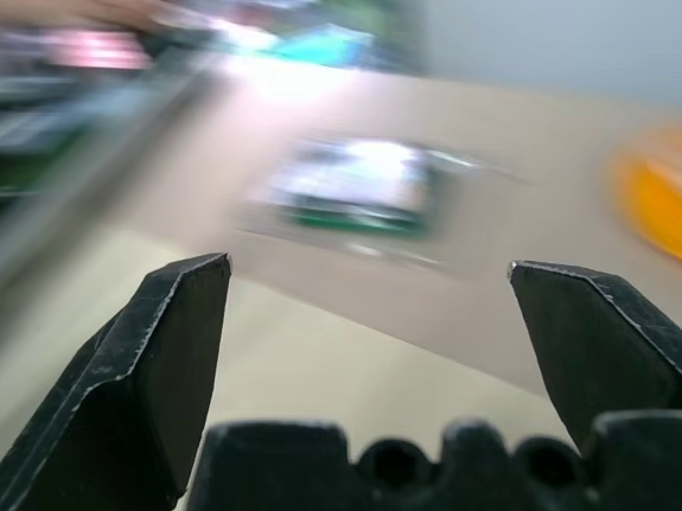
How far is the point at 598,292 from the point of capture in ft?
0.238

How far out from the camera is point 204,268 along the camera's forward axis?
0.085m

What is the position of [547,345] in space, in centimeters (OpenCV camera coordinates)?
(3.9, 1.7, 8.9)

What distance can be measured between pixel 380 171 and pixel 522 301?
1.240 ft

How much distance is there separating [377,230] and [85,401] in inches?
14.73

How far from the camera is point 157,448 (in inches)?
2.45

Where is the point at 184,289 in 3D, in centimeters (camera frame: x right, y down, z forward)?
(-2.5, 0.5, 7.3)

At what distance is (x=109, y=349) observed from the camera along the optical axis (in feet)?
0.199

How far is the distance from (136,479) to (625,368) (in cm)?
7.0

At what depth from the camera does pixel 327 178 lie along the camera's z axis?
47.7 centimetres

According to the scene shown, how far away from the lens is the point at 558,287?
0.084 m

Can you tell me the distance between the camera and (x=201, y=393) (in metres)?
0.079

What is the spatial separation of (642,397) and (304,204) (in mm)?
405

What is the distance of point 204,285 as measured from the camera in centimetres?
8.5

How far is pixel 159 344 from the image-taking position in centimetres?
6.3

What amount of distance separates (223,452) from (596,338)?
5.8cm

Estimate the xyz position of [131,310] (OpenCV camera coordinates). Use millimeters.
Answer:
(-30, 8, 67)
